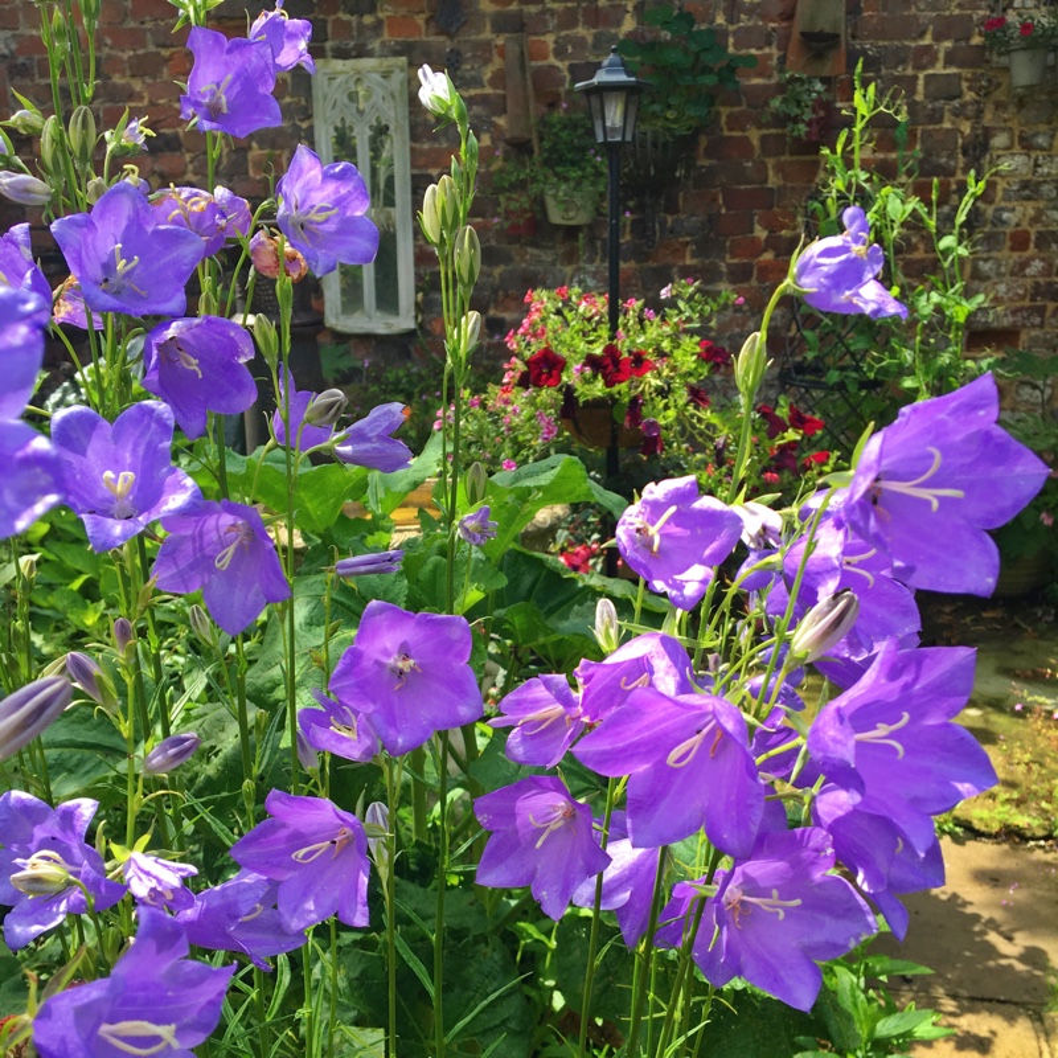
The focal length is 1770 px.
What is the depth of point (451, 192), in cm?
54.7
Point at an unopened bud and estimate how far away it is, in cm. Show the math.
Position in the image: (824, 626)
Opposite edges: (794, 657), (854, 595)
Size in pixels = √((854 − 794)² + (657 − 595)²) = 86 px
Actual size ≈ 2.2 cm
Depth = focal length × actual size / size in pixels = 1770 × 2.2 / 86 = 45.3 cm
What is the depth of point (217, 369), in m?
0.529
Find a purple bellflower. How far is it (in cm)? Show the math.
Position in the image: (942, 491)
Opposite edges: (907, 583), (987, 374)
Size in pixels = √((987 − 907)² + (583 − 374)²) = 224 px
Actual size ≈ 5.8 cm
Depth = focal length × actual size / size in pixels = 1770 × 5.8 / 224 = 45.8 cm
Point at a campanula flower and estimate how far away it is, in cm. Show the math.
Position in the image: (771, 917)
Opposite edges: (663, 946), (856, 895)
Size in pixels = √((856 − 663)² + (946 − 895)²) = 200 px
Actual size ≈ 5.5 cm
Depth = focal length × actual size / size in pixels = 1770 × 5.5 / 200 = 48.7 cm
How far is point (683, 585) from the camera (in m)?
0.480
